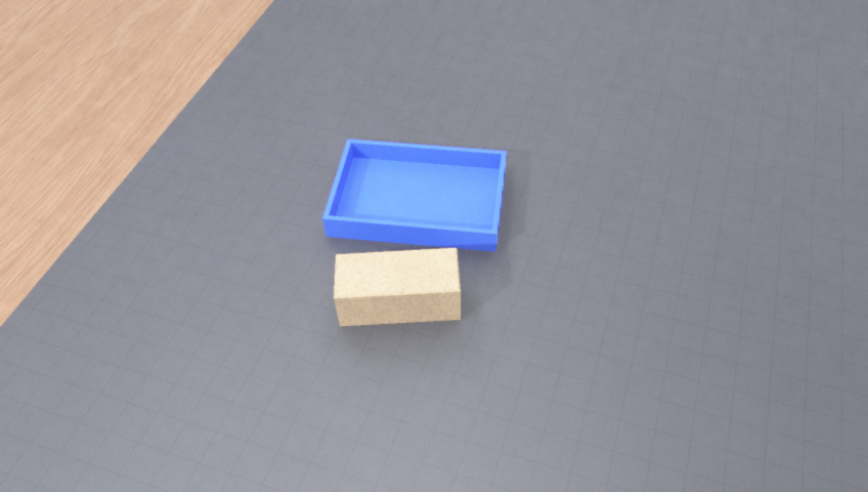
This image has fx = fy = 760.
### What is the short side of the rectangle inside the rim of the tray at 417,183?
6.3 cm

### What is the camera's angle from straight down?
40 deg

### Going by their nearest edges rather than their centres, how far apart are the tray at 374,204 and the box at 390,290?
2.2 cm

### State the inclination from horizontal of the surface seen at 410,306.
90 deg

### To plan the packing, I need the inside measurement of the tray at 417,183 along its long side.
9.6 cm

